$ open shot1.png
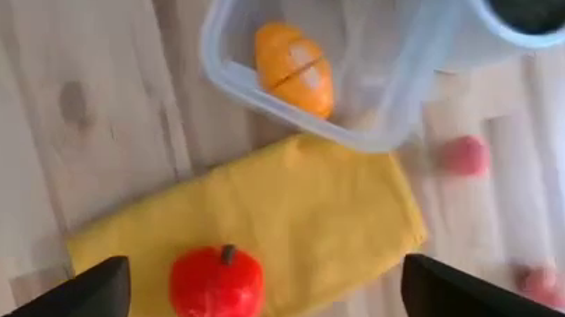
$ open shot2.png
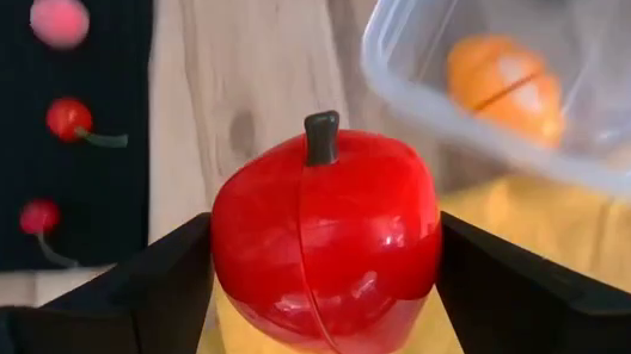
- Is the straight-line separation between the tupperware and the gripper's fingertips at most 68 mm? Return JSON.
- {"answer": false}
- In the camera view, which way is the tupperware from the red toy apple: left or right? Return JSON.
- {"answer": "right"}
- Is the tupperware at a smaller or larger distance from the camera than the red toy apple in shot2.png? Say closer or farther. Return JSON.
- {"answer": "farther"}
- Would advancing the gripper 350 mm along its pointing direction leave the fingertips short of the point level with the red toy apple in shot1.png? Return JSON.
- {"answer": false}
